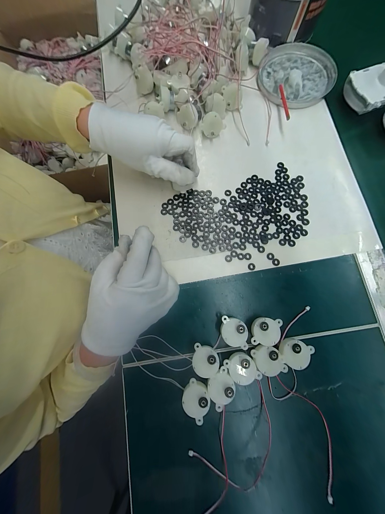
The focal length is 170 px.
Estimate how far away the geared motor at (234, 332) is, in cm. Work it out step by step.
Edges: (233, 317), (233, 347)
True size ≈ 3.8 cm
Size in pixels = 347 − 317 = 30 px
Distance = focal length × true size ÷ size in pixels = 170 × 3.8 ÷ 30 = 21.5 cm
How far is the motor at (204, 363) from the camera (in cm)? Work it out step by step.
Edges: (206, 345), (206, 378)
True size ≈ 4.1 cm
Size in pixels = 378 − 345 = 33 px
Distance = focal length × true size ÷ size in pixels = 170 × 4.1 ÷ 33 = 21.1 cm
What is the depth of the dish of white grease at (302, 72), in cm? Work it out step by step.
Edges: (256, 76), (337, 75)
True size ≈ 14.4 cm
Size in pixels = √((337 − 256)² + (76 − 75)²) = 81 px
Distance = focal length × true size ÷ size in pixels = 170 × 14.4 ÷ 81 = 30.2 cm
